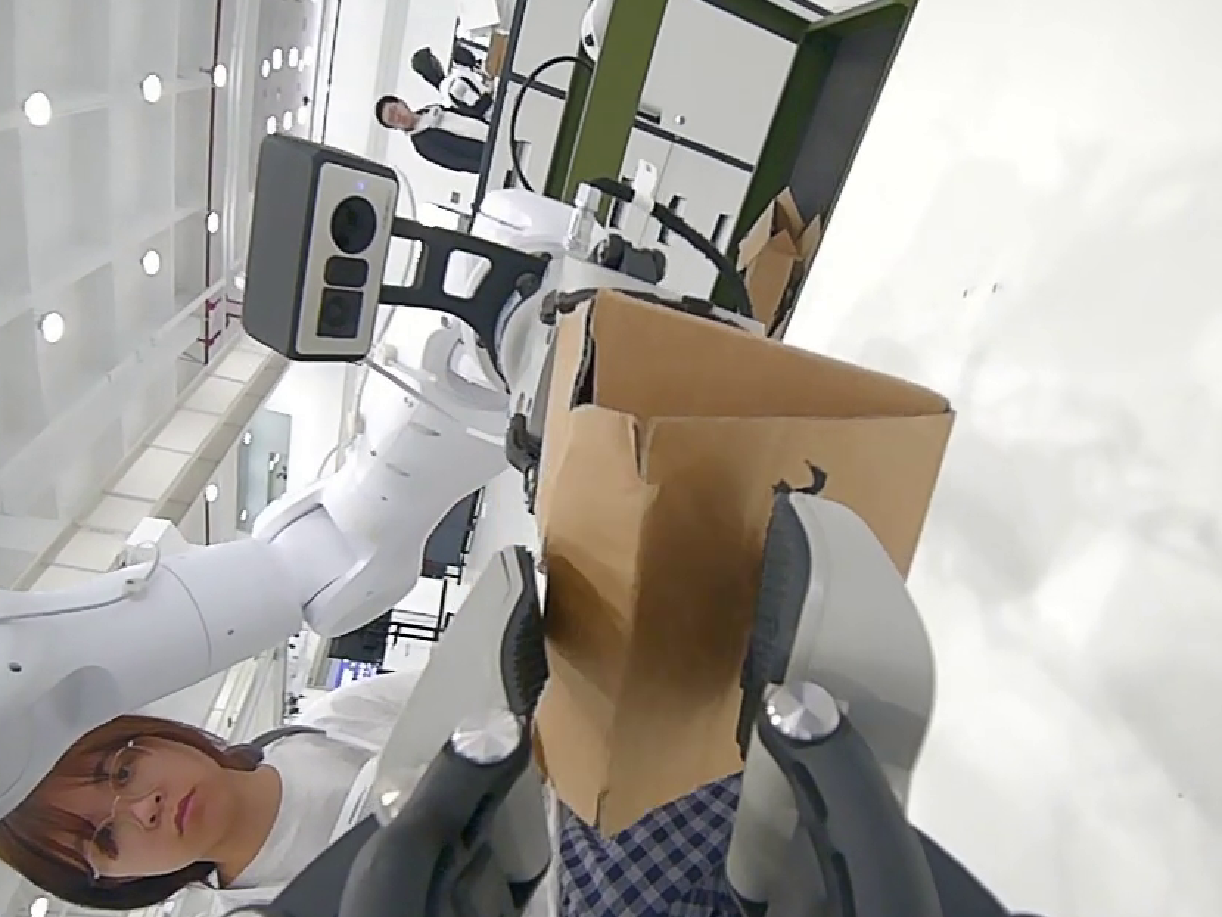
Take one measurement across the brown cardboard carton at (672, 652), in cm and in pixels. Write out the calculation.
Actual size ~ 9.9 cm
Endpoints: (620, 827), (767, 340)
Size in pixels = sqrt((767 - 620)**2 + (827 - 340)**2) = 509 px
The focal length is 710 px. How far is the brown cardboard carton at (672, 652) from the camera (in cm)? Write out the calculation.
Distance from the camera = focal length * actual size / size in pixels = 710 * 9.9 / 509 = 13.8 cm
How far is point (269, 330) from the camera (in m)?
0.243
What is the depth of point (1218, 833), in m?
0.228
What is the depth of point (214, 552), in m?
0.467
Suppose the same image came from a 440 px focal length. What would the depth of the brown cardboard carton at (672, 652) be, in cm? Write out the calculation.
Distance from the camera = focal length * actual size / size in pixels = 440 * 9.9 / 509 = 8.6 cm
